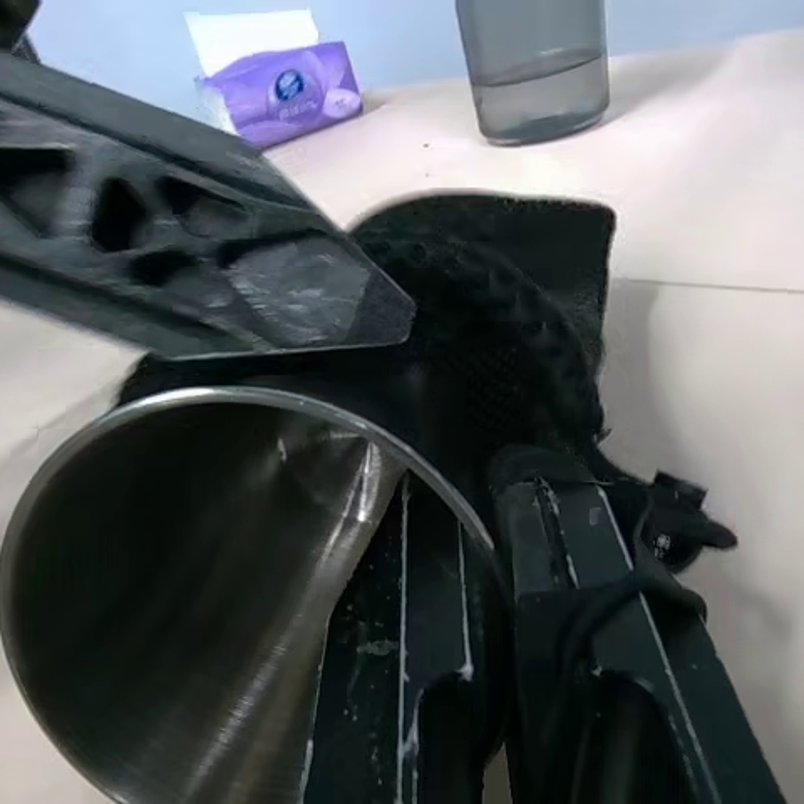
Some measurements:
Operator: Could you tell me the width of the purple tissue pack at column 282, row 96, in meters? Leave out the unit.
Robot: 0.069
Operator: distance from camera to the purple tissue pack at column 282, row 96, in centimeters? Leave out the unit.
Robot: 55.7
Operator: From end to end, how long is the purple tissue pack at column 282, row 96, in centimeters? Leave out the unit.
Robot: 11.4
